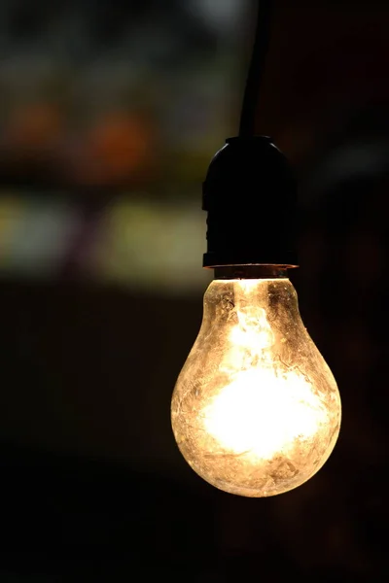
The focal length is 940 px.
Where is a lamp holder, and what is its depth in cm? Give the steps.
Position in the image: (250, 205)
Edge pixels: (248, 136), (252, 264)
Span in pixels = sqrt((252 - 248)^2 + (264 - 136)^2) = 128 px
Physical span ≈ 4.6 cm
Distance = focal length * physical span / span in pixels = 940 * 4.6 / 128 = 33.8 cm
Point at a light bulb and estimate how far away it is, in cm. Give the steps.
Position in the image: (255, 391)
Edge pixels: (249, 280), (259, 496)
Span in pixels = sqrt((259 - 249)^2 + (496 - 280)^2) = 216 px
Physical span ≈ 7.8 cm
Distance = focal length * physical span / span in pixels = 940 * 7.8 / 216 = 33.9 cm
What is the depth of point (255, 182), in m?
0.33
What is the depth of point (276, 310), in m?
0.35
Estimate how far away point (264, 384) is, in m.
0.34
